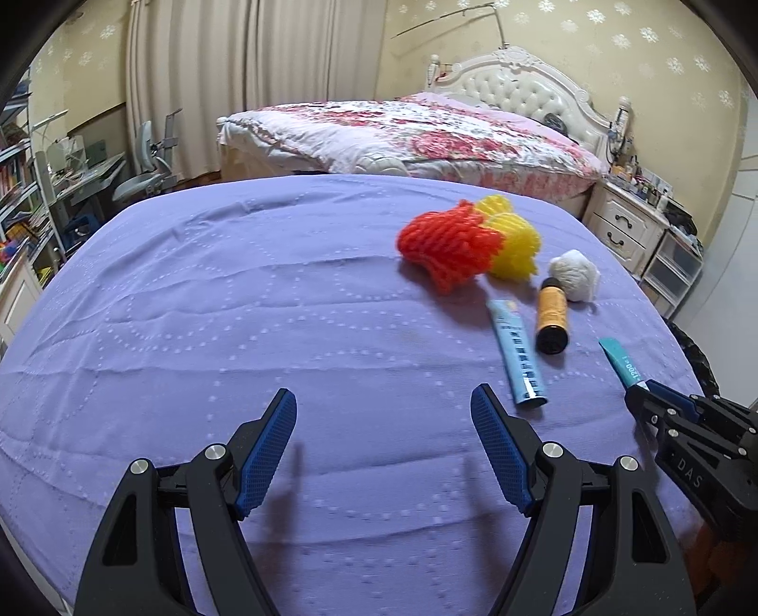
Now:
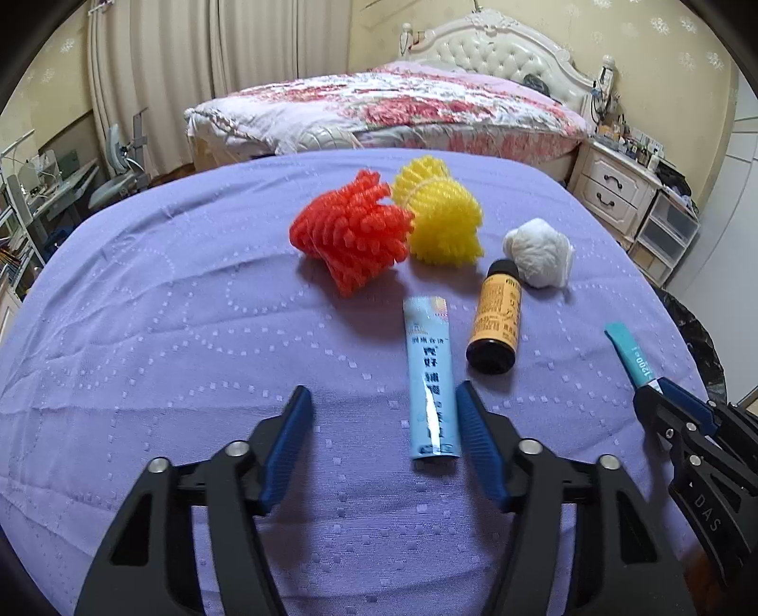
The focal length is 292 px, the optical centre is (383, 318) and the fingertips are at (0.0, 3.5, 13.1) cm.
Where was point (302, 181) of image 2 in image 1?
[376, 199]
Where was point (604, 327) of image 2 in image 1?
[621, 332]
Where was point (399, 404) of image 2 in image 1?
[495, 369]
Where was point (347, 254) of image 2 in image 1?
[451, 260]
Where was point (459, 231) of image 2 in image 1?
[525, 254]
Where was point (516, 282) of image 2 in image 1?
[563, 293]
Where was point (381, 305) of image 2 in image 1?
[469, 303]
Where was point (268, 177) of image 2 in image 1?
[344, 191]
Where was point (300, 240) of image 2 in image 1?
[408, 246]
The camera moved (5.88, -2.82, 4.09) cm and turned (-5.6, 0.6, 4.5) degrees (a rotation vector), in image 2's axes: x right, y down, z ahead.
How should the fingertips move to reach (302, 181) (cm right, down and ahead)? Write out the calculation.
In image 1: (376, 199)
Lens distortion: too large to triangulate
Estimated depth ≈ 25.9 cm
Right of the camera ≈ -8.1 cm
Down from the camera ≈ -13.6 cm
Offset = (right, down, depth) − fingertips = (-8.1, -13.6, 25.9) − (0.0, 3.5, 13.1) = (-8.1, -17.1, 12.8) cm
Would closing now pinch that exact spot? no
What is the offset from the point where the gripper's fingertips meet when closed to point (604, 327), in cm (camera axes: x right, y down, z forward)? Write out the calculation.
In image 1: (621, 332)
Lens distortion: too large to triangulate
Estimated depth ≈ 15.2 cm
Right of the camera ≈ 14.7 cm
Down from the camera ≈ 0.6 cm
Offset = (right, down, depth) − fingertips = (14.7, 0.6, 15.2) − (0.0, 3.5, 13.1) = (14.7, -2.9, 2.1) cm
Would closing now pinch that exact spot? no
